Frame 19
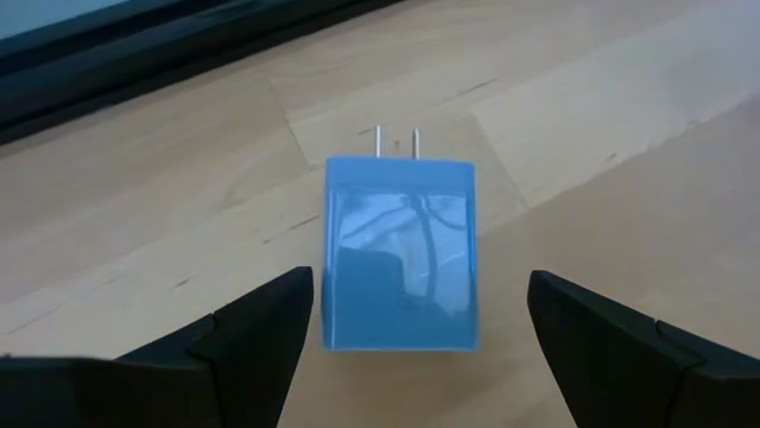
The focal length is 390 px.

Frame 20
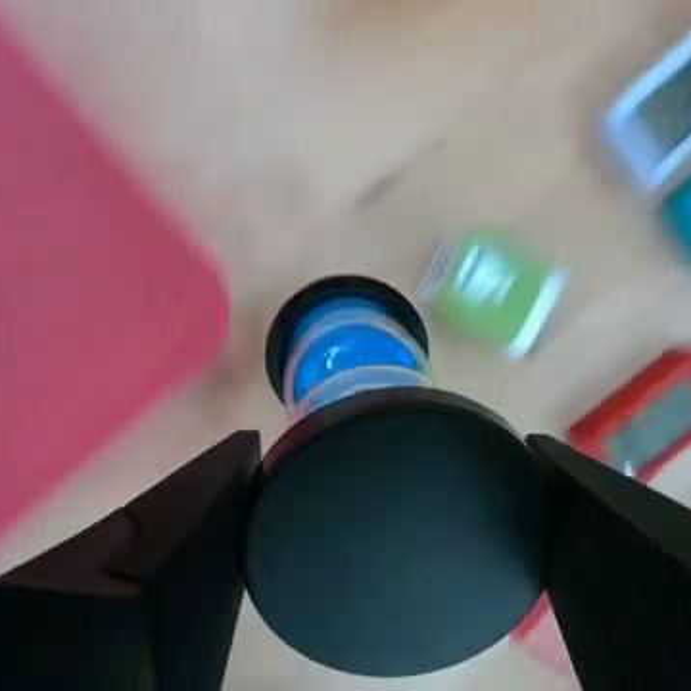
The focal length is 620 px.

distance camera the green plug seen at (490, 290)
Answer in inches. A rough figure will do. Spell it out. Eight inches
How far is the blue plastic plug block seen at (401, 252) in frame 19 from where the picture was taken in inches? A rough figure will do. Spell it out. Four inches
